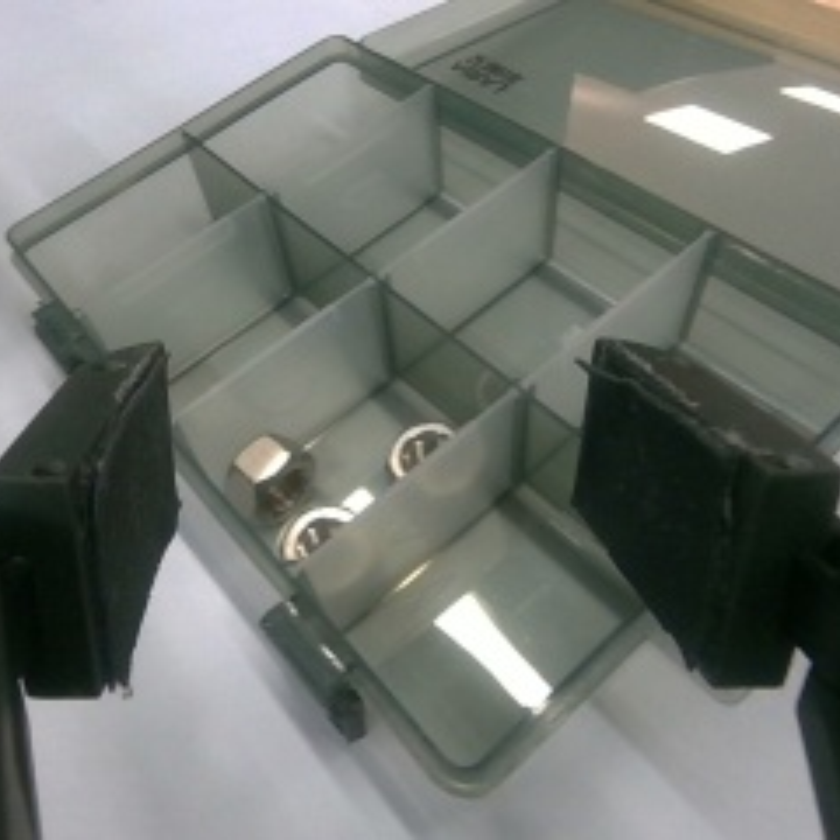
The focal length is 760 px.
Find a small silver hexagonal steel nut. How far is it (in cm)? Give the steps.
Position in the image: (271, 474)
Endpoints: (234, 460), (303, 494)
Apparent size = sqrt((303 - 234)^2 + (494 - 460)^2) = 77 px
True size: about 2.1 cm
Distance from the camera = focal length * true size / apparent size = 760 * 2.1 / 77 = 20.7 cm
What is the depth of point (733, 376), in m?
0.202
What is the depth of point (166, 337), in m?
0.223
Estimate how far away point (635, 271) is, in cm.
22.9
